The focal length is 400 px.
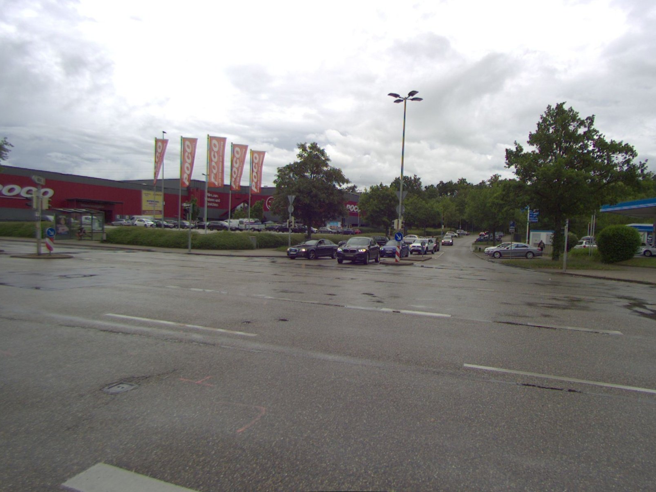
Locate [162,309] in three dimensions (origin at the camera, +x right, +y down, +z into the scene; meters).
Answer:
(-2.82, 1.04, 7.03)

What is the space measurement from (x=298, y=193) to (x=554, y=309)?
27.4m

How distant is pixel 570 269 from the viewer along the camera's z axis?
22.2 metres

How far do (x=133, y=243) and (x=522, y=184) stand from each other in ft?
95.1

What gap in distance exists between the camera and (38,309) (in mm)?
6754

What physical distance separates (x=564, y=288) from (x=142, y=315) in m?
12.1

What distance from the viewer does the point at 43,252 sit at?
19099 mm

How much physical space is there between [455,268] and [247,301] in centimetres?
1422

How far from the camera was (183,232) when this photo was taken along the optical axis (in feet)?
110

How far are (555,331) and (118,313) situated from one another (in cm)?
720

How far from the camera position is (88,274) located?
38.9ft

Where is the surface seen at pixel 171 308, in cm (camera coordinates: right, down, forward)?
(-274, 105, 723)

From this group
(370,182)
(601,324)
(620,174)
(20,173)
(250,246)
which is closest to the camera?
(601,324)

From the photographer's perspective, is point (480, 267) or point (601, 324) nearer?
point (601, 324)

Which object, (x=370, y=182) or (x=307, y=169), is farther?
(x=370, y=182)

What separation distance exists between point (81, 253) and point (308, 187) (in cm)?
2027

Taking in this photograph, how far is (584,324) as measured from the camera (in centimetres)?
719

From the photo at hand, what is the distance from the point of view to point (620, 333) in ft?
21.4

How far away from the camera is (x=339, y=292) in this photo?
33.0 ft

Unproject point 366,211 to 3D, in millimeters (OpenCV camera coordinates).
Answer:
(5678, -4855, 59478)

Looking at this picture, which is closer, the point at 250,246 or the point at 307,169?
the point at 250,246

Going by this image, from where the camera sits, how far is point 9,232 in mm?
40200

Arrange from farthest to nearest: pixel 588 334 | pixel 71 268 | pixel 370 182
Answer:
pixel 370 182, pixel 71 268, pixel 588 334
